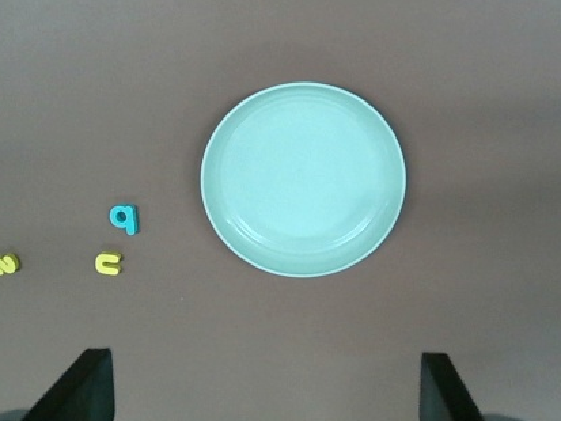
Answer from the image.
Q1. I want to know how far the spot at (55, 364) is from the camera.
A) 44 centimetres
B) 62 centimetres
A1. B

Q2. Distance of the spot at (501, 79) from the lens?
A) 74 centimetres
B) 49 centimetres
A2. B

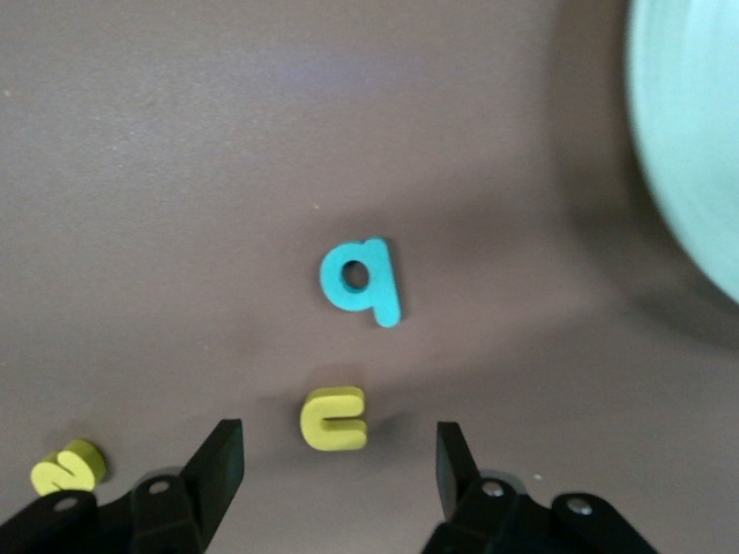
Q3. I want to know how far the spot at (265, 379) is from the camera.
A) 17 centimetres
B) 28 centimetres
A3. A

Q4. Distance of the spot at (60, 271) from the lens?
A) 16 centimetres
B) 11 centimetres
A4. A

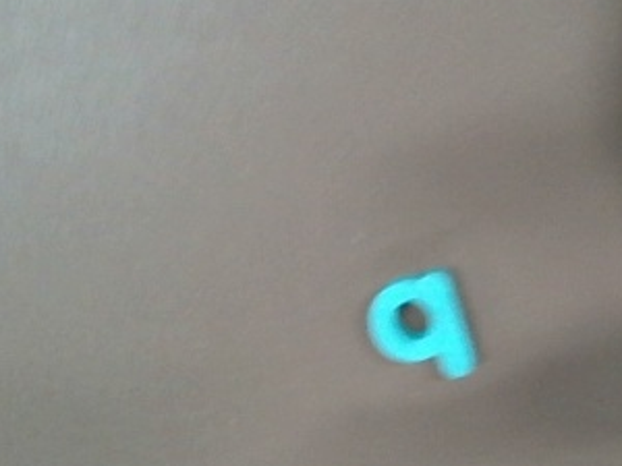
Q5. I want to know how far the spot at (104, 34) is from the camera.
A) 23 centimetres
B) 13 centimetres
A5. A

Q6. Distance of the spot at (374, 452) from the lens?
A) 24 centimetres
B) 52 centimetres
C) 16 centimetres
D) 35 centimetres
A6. A

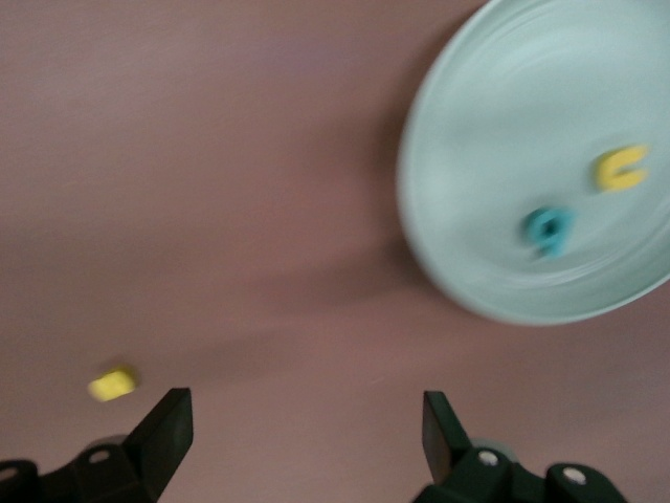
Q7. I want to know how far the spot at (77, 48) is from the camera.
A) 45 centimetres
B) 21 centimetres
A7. B

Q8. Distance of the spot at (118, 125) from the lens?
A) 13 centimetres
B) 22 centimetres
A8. B

